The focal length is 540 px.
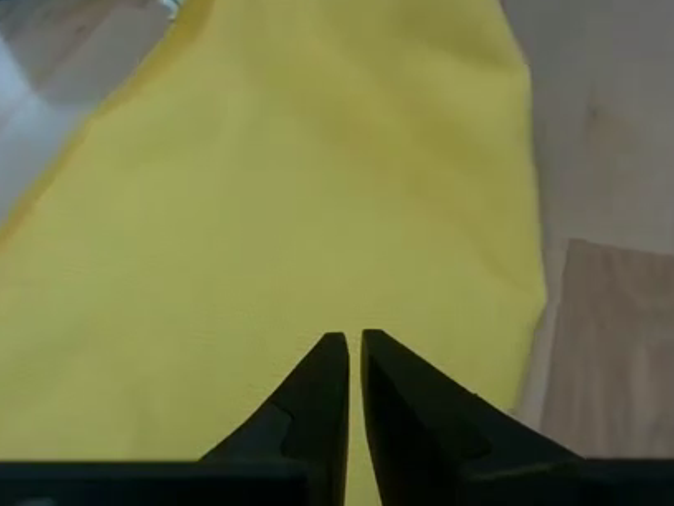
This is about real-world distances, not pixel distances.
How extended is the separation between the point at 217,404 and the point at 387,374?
0.296 feet

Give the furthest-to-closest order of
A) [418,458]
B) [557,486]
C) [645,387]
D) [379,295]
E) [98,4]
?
1. [98,4]
2. [379,295]
3. [645,387]
4. [418,458]
5. [557,486]

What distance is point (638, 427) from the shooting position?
0.14 m

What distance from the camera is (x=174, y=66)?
24.8 centimetres

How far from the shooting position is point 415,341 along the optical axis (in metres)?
0.16

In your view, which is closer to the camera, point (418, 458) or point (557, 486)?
point (557, 486)

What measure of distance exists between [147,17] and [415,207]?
21.3 centimetres

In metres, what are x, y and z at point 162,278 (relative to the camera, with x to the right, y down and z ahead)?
(-0.062, 0.009, 0.185)

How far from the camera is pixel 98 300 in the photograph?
0.599 ft

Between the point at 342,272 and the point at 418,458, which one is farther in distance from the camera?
the point at 342,272

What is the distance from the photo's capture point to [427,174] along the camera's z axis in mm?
197

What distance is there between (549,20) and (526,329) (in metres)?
0.16

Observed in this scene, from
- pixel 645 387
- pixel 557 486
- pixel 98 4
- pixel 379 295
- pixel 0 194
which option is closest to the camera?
pixel 557 486

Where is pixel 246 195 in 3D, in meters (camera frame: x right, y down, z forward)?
(-0.034, -0.022, 0.203)

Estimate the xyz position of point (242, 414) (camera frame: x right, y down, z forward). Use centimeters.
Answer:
(-2.8, 4.7, 15.5)

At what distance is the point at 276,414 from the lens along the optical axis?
6.9cm

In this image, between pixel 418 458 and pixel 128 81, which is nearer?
pixel 418 458

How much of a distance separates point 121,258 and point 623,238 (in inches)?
6.73

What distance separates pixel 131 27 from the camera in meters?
0.30

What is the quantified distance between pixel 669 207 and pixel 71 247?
210 mm

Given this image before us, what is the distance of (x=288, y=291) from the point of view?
17.8 centimetres

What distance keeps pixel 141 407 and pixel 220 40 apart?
174mm

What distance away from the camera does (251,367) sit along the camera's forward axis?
163 millimetres
